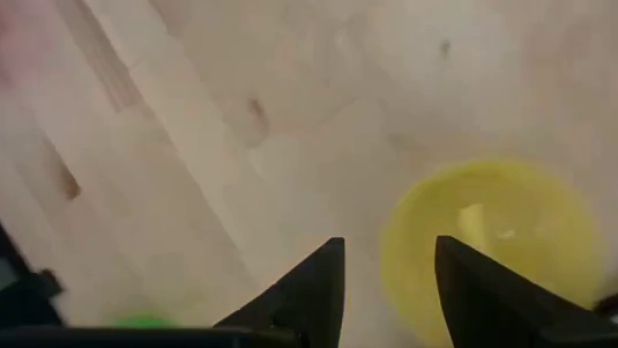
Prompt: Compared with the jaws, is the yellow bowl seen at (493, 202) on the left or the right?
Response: Easy: right.

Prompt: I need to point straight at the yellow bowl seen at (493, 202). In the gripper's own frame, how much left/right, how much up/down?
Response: You'd move 80 mm to the right and 37 mm down.

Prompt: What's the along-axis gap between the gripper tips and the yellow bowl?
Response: About 125 mm, forward only.

